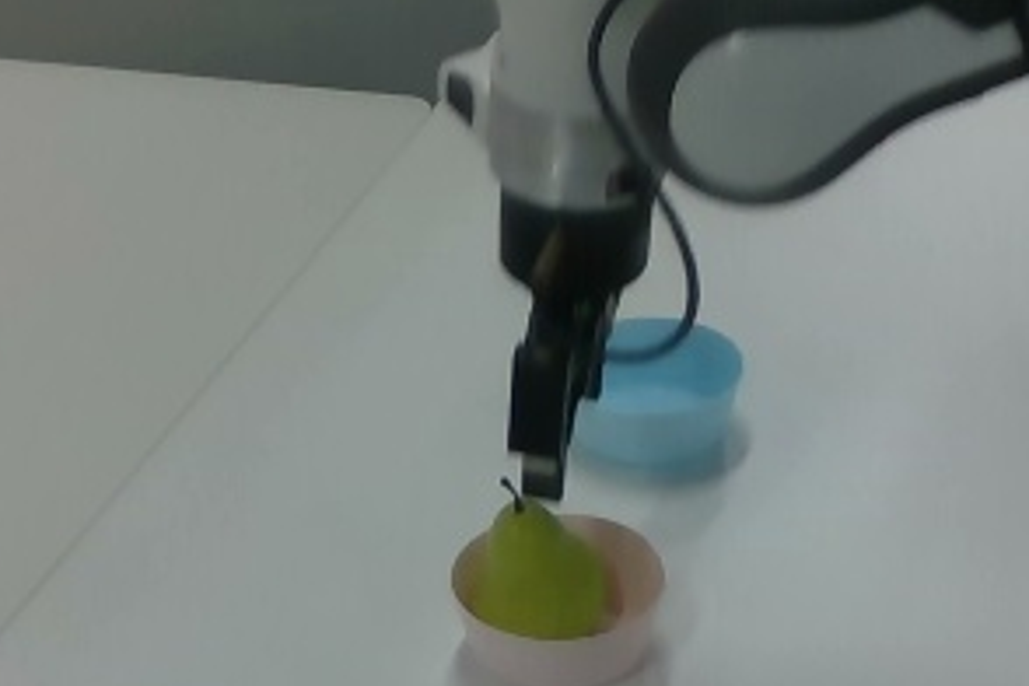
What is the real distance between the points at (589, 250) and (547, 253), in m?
0.020
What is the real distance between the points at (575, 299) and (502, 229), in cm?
5.0
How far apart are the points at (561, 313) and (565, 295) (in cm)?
1.0
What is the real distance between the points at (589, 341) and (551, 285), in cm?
4.4
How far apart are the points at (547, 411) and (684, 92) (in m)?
0.221
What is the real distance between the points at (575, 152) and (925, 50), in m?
0.191
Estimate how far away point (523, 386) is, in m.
1.028
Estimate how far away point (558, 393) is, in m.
1.024
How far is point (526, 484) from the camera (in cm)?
108.4
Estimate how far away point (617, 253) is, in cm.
101.5
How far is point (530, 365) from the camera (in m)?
1.023
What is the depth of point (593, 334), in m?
1.056
